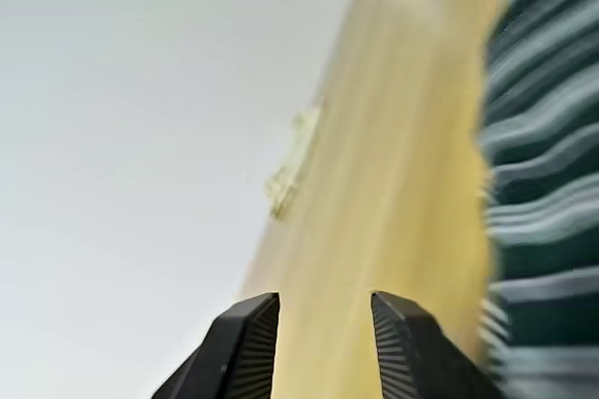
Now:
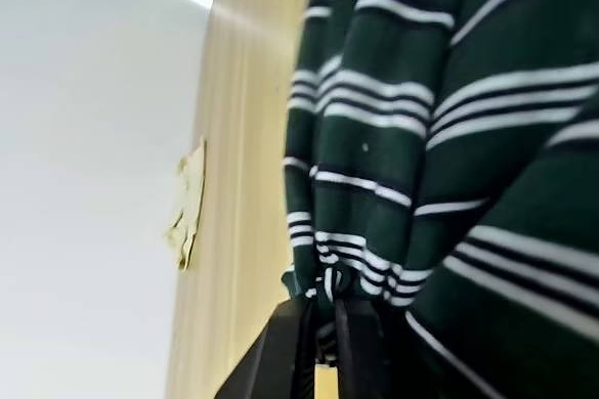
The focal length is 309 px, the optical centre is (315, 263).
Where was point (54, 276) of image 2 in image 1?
[174, 197]
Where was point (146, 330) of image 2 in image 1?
[227, 265]
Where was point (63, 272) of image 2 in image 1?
[181, 196]
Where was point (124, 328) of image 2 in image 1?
[211, 257]
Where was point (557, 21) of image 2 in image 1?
out of view
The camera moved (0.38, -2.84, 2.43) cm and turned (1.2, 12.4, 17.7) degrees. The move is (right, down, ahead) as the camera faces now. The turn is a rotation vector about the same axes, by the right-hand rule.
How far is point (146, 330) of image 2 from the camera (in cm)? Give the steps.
In image 1: (227, 265)
Lens distortion: small
Corrected for the turn = (227, 265) rotated by (-1.2, -12.4, -17.7) degrees = (156, 312)
Disparity in y = 312 − 330 = -18 px
Pixels from centre = 312 − 263 = 49 px
Depth = (focal length × move down − pixels from centre × move ahead) ÷ disparity = (309 × (-2.84) − 49 × 2.43) ÷ (-18) = (-877.56 − 119.07) ÷ (-18) = -996.63 ÷ (-18) = 55.4 cm
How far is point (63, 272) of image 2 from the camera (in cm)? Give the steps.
In image 1: (181, 196)
Lens distortion: small
Corrected for the turn = (181, 196) rotated by (-1.2, -12.4, -17.7) degrees = (77, 255)
Disparity in y = 255 − 272 = -17 px
Pixels from centre = 255 − 263 = -8 px
Depth = (focal length × move down − pixels from centre × move ahead) ÷ disparity = (309 × (-2.84) − (-8) × 2.43) ÷ (-17) = (-877.56 − (-19.44)) ÷ (-17) = -858.12 ÷ (-17) = 50.5 cm
